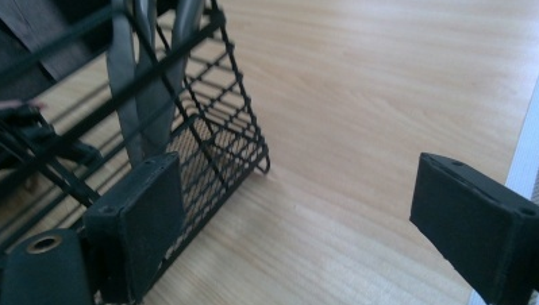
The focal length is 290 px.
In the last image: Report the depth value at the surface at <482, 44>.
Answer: 28.4 centimetres.
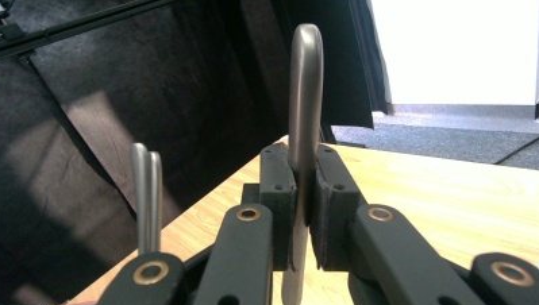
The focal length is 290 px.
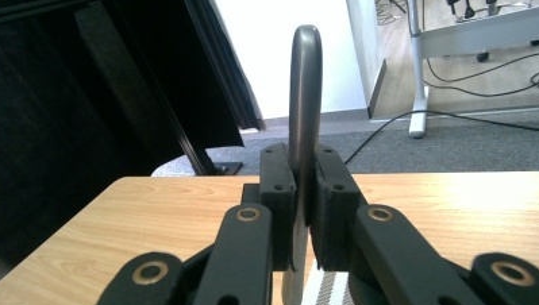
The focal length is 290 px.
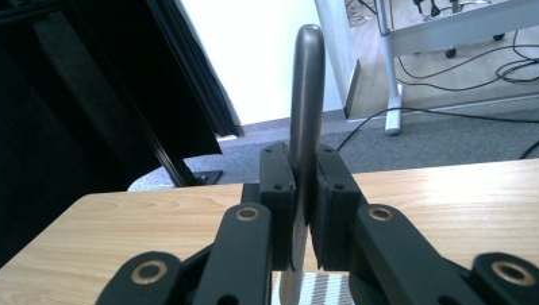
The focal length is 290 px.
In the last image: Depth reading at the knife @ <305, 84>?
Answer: Estimated at 8.2 centimetres.
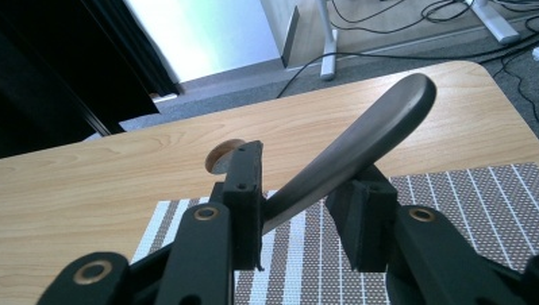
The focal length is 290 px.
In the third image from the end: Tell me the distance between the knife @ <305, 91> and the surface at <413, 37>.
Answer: Somewhere around 167.0 centimetres.
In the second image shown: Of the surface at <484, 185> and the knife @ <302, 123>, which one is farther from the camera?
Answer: The surface at <484, 185> is further.
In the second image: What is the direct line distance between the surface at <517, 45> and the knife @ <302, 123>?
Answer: Around 173.0 centimetres.
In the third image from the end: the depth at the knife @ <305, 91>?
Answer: About 8.3 centimetres from the camera.
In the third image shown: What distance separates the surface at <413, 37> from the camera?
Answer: 147.7 centimetres from the camera.
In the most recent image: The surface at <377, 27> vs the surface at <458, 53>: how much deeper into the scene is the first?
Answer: I'd say 39.2 centimetres.
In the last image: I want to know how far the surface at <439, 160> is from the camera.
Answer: Depth: 21.3 centimetres.
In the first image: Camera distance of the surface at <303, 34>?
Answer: The surface at <303, 34> sits about 35.8 centimetres away.
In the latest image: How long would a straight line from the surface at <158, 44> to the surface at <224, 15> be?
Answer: Just about 49.1 centimetres.
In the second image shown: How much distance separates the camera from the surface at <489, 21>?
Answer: The surface at <489, 21> sits about 134.7 centimetres away.
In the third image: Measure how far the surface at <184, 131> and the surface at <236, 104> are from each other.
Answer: 57.8 centimetres
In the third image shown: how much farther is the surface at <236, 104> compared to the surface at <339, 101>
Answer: By about 30.3 centimetres.
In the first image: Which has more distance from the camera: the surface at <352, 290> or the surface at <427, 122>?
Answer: The surface at <427, 122> is deeper.
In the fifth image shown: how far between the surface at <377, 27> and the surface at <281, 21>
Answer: 56.6 centimetres
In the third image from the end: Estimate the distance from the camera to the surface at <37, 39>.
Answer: Estimated at 111.1 centimetres.
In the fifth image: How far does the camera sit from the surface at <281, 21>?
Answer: 179.6 centimetres.
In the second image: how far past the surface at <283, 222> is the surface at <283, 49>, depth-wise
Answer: Something like 144.0 centimetres.
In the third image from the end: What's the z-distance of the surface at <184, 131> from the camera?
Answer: 157.1 centimetres from the camera.
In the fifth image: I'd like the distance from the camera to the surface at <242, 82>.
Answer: The camera is 177.3 centimetres from the surface at <242, 82>.
